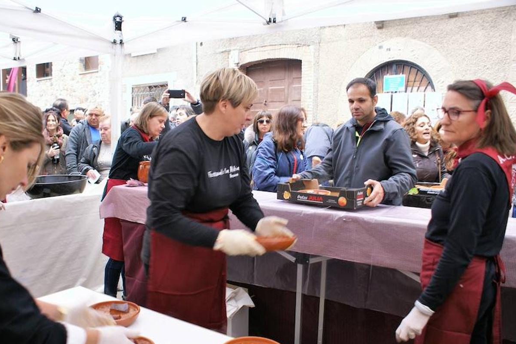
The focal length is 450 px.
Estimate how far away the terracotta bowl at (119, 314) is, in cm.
162.1
